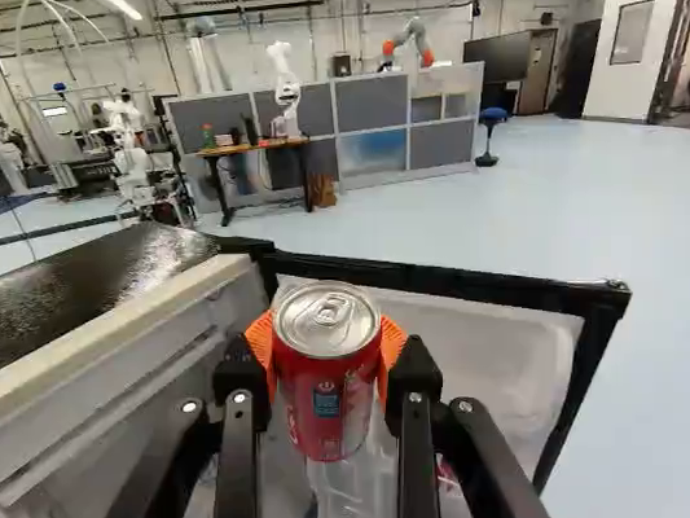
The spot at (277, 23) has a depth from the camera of 701.6 cm.
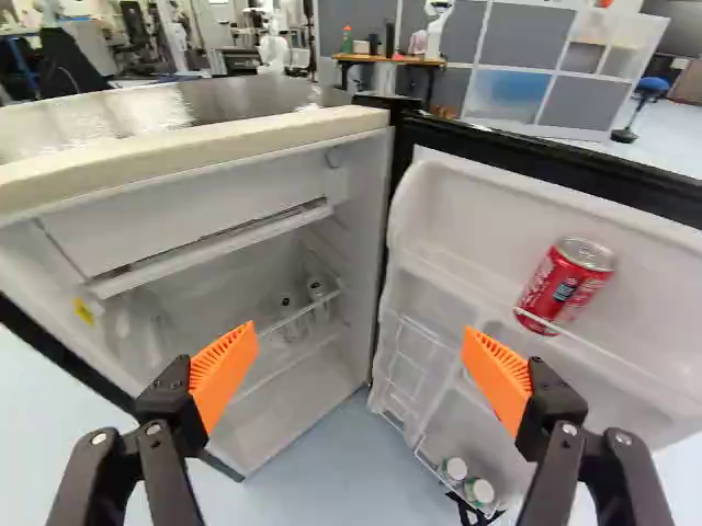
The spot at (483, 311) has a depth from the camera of 33.5 cm.
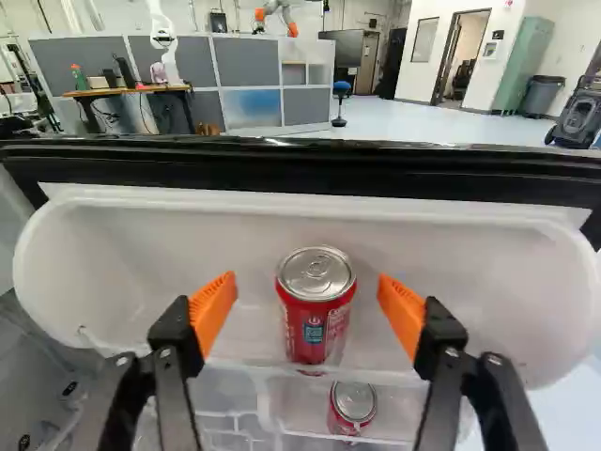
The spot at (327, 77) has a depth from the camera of 349.1 cm.
